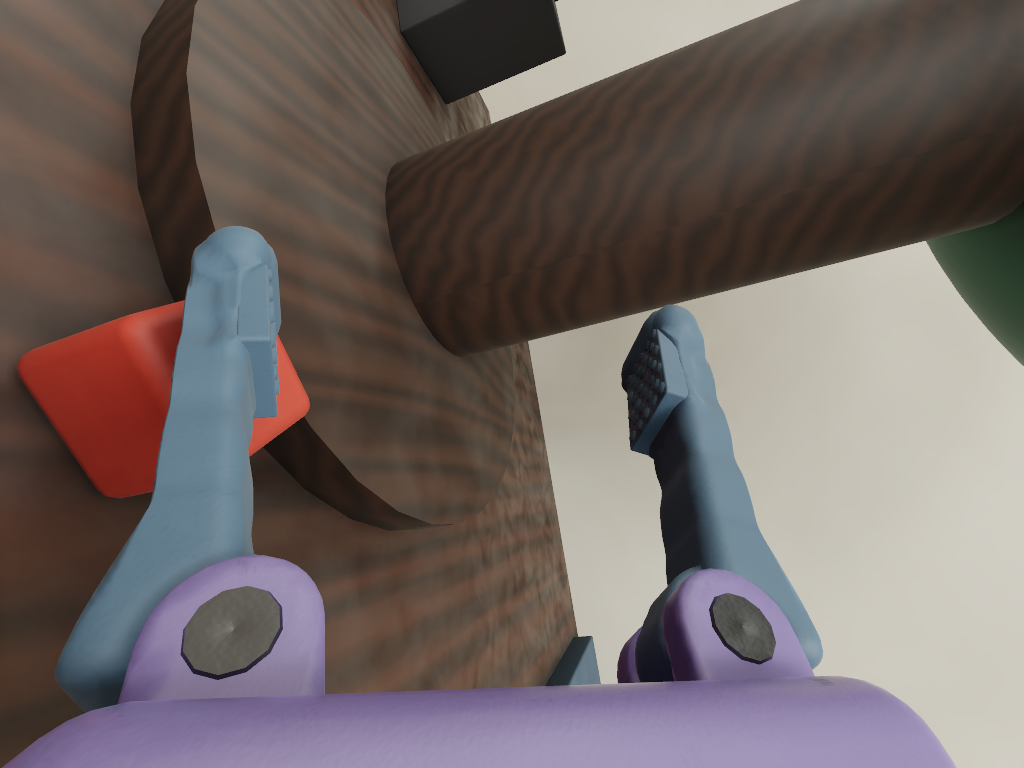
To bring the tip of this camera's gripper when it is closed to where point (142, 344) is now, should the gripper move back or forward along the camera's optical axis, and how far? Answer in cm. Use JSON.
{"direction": "back", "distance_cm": 3.2}

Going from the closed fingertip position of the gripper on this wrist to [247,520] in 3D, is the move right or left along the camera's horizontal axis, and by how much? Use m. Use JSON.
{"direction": "left", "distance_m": 0.026}

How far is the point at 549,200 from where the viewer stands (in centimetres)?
21.0

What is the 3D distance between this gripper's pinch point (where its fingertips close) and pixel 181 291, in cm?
9.8

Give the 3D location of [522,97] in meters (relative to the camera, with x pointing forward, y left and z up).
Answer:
(1.002, -0.022, 0.610)

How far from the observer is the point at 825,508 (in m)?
0.710

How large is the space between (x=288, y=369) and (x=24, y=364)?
56 millimetres

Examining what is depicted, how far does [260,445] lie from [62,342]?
0.047 m

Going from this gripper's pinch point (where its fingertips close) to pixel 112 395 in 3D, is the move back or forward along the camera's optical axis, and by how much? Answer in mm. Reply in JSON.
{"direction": "back", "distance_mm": 27}

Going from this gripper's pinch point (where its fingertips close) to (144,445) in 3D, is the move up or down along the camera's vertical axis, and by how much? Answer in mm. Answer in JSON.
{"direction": "down", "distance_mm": 34}

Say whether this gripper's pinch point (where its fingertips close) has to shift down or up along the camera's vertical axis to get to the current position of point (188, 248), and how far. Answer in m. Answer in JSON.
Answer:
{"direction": "up", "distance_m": 0.023}

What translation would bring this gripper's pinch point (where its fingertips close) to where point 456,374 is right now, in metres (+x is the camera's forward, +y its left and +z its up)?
(0.143, 0.021, -0.014)

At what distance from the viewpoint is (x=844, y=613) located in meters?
0.682

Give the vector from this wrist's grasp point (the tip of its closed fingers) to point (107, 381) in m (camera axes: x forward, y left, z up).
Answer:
(-0.029, 0.079, -0.019)

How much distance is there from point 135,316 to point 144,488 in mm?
44

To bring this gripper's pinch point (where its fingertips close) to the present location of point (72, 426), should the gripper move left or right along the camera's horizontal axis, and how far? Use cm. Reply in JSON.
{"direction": "left", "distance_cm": 9.4}

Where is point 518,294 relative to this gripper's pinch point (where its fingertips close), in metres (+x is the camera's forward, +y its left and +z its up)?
(0.098, -0.015, 0.024)

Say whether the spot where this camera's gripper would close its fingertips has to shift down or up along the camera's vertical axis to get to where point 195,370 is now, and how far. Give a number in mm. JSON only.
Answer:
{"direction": "down", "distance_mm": 18}

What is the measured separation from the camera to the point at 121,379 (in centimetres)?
10.4

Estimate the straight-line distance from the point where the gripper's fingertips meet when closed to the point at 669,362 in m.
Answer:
0.055
